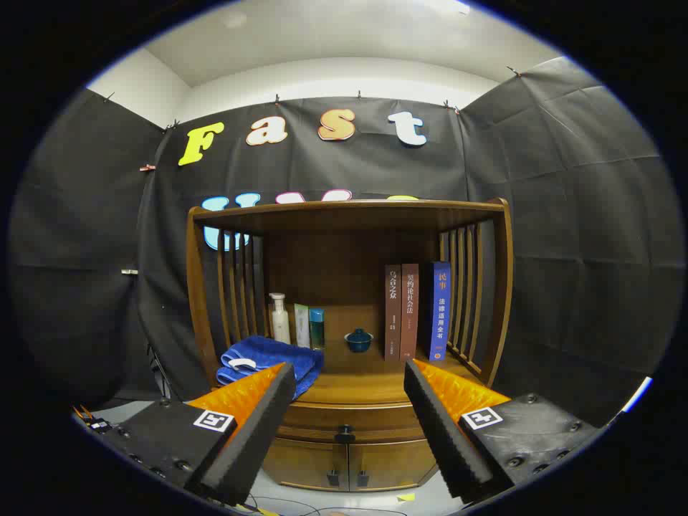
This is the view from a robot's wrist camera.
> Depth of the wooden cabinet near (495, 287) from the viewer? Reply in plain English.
The distance between the camera and the wooden cabinet near (495, 287) comes out to 35.2 cm.
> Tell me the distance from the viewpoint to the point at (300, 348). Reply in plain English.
The range from the camera to the point at (300, 348) is 47.5 cm.
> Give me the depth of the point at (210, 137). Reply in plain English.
Along the camera's viewing axis, the point at (210, 137) is 103.2 cm out.
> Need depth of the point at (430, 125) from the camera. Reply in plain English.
Seen from the camera, the point at (430, 125) lies at a depth of 106.1 cm.
